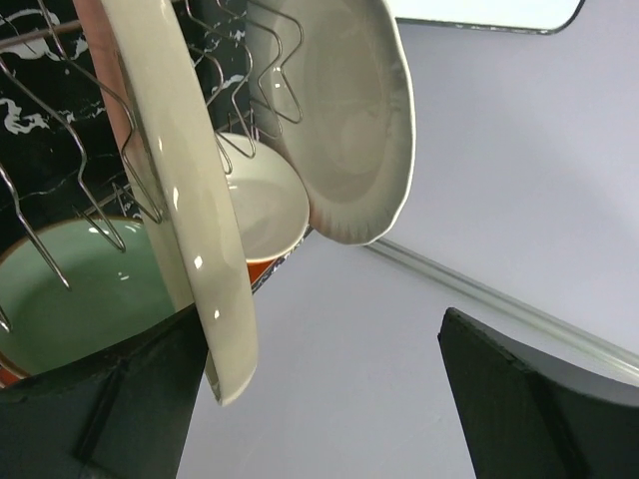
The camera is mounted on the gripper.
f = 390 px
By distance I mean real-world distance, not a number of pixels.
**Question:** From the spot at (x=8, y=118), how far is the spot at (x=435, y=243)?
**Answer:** 25.5 inches

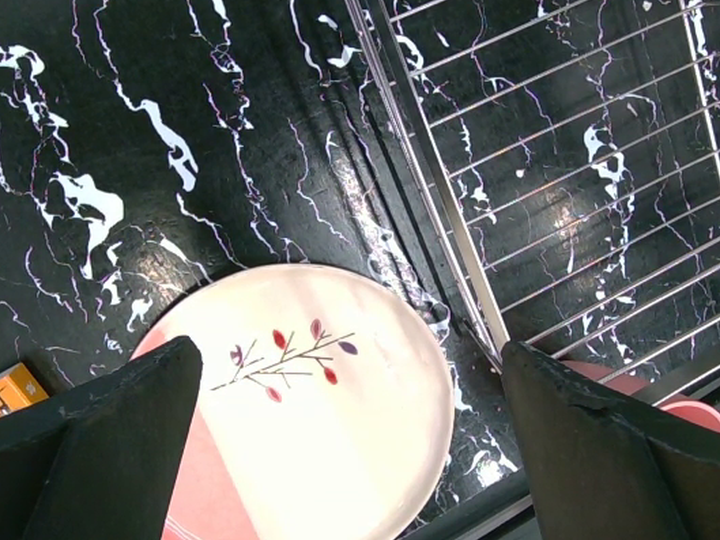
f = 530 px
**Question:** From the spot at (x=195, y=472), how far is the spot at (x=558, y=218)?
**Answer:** 11.1 inches

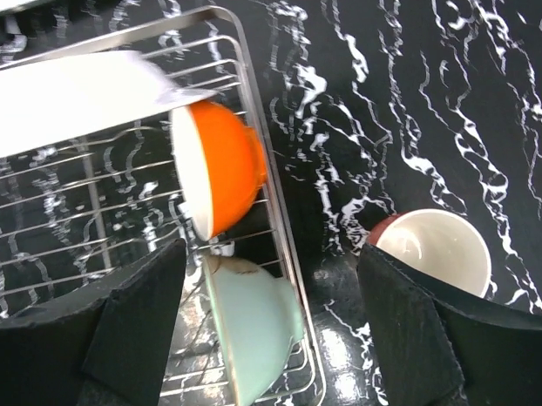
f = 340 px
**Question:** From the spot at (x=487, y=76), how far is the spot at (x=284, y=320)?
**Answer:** 12.4 inches

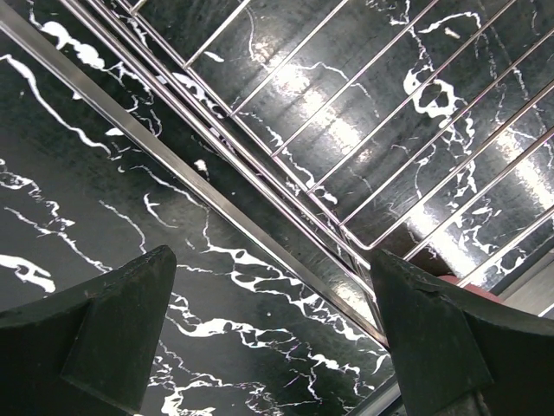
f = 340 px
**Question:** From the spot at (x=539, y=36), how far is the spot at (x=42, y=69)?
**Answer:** 11.3 inches

